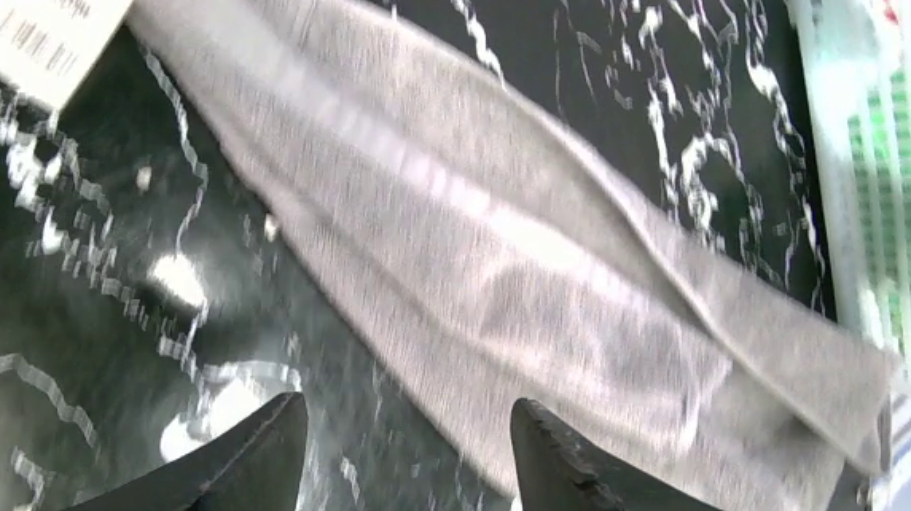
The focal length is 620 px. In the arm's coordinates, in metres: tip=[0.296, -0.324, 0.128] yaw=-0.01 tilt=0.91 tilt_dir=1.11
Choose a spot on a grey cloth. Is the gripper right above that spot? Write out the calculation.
Grey cloth: at (504, 271)
Spot straight below the gripper: (267, 364)
Offset right in the picture ≈ 0.095 m
Offset up in the picture ≈ 0.039 m
Picture right, in the arm's axes = (cos(yaw), sin(yaw)) = (cos(-0.01), sin(-0.01)) = (1.000, -0.010)
Picture up, in the arm's axes = (-sin(yaw), cos(yaw)) = (0.010, 1.000)
Move = offset right × picture right + offset up × picture up = 0.095 × (1.000, -0.010) + 0.039 × (0.010, 1.000) = (0.095, 0.038) m
Target = tip + move = (0.296, -0.324) + (0.095, 0.038) = (0.391, -0.286) m
Length of the move = √(0.095² + 0.038²) = 0.102 m
Lined up (within 0.02 m)? 0.102 ≥ 0.02, so no
